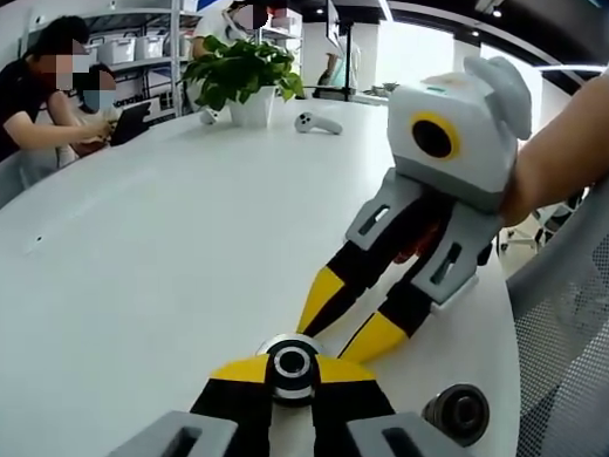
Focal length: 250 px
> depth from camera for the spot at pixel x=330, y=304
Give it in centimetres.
14.6 cm
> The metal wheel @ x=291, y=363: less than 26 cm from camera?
Yes
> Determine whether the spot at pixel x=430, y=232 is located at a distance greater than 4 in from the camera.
Yes
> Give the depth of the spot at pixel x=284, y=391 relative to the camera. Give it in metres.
0.104 m
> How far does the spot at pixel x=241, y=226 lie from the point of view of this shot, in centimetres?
25.6 cm
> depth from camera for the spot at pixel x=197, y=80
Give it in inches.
22.1 in
